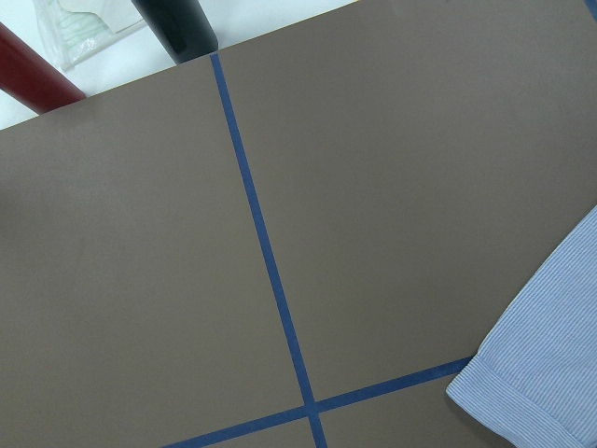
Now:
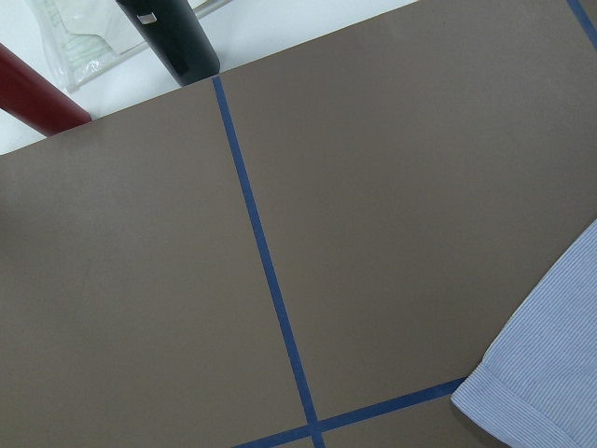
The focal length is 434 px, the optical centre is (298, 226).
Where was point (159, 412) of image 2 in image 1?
[154, 392]
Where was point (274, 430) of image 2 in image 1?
[271, 411]
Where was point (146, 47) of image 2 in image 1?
[144, 25]
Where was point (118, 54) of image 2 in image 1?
[114, 33]
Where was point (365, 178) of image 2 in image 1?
[365, 158]
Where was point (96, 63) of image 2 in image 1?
[91, 42]
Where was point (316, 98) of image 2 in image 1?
[317, 76]
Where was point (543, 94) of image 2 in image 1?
[547, 74]
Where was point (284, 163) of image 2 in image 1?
[283, 142]
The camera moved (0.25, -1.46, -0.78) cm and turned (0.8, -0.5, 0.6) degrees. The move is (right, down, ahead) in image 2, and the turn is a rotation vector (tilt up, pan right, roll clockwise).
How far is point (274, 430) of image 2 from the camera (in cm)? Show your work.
Match in image 1: (271, 411)
Lens distortion: small
Corrected for the turn = (271, 411) rotated by (-0.8, 0.5, -0.6) degrees = (277, 418)
Shift in y = 418 - 430 = -12 px
Pixels from centre = 418 - 226 = 192 px
Depth = (focal length × move down - pixels from centre × move ahead) / shift = (434 × (-1.46) - 192 × (-0.78)) / (-12) = (-633.64 - (-149.76)) / (-12) = -483.88 / (-12) = 40.3 cm
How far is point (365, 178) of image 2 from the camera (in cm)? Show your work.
Match in image 1: (365, 158)
Lens distortion: small
Corrected for the turn = (365, 158) rotated by (-0.8, 0.5, -0.6) degrees = (368, 163)
Shift in y = 163 - 178 = -15 px
Pixels from centre = 163 - 226 = -63 px
Depth = (focal length × move down - pixels from centre × move ahead) / shift = (434 × (-1.46) - (-63) × (-0.78)) / (-15) = (-633.64 - 49.14) / (-15) = -682.78 / (-15) = 45.5 cm
